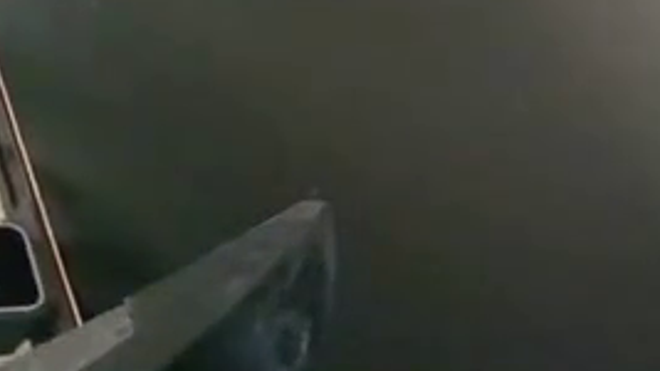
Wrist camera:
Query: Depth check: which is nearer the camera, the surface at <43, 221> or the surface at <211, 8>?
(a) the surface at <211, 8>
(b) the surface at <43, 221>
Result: (a)
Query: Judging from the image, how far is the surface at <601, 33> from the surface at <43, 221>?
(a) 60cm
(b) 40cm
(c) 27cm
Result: (c)
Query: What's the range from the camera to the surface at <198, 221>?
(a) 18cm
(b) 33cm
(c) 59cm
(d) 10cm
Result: (b)
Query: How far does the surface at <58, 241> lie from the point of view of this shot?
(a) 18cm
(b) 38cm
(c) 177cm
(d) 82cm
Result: (b)
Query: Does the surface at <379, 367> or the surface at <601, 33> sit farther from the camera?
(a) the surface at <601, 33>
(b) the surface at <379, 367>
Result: (b)
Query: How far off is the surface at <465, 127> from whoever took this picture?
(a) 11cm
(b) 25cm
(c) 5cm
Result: (b)
